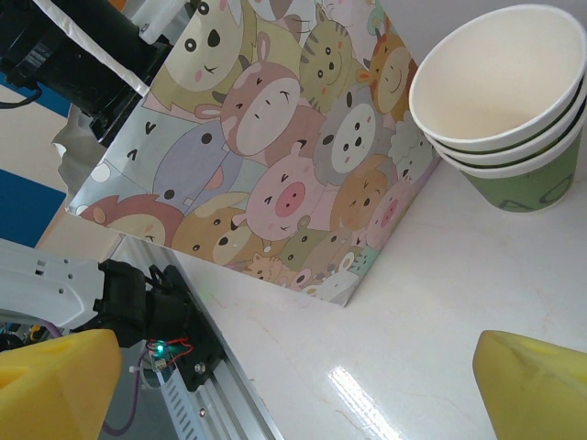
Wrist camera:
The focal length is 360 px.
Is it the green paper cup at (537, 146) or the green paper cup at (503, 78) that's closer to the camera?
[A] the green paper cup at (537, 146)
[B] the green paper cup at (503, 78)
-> A
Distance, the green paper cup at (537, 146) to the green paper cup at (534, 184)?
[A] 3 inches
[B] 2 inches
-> B
